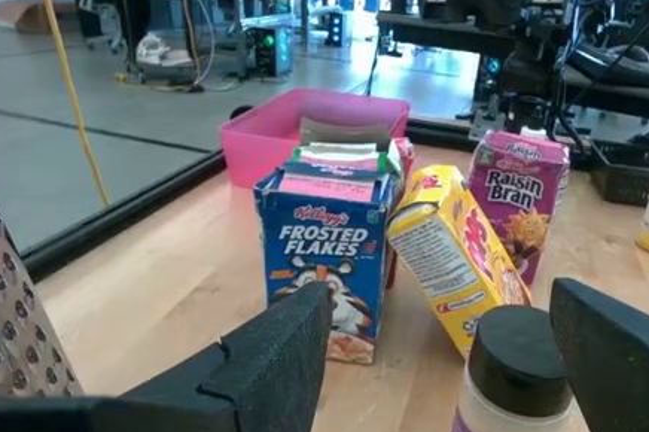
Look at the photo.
<question>Is the robot's tool lined up with the black-capped bottle at (508, 377), allowing 30 mm of error?</question>
<answer>no</answer>
<question>how much to nudge the hand left or right for the Raisin Bran box at (523, 204)
No need to be exact.</question>
<answer>right 97 mm</answer>
<question>Please estimate how far the Raisin Bran box at (523, 204) lies ahead of the gripper tips along its pointing axis. No need to be exact.</question>
<answer>281 mm</answer>
<question>Along the line the hand is pointing, how far ahead of the fingertips does the black-capped bottle at (508, 377) lie? No need to be exact.</question>
<answer>50 mm</answer>
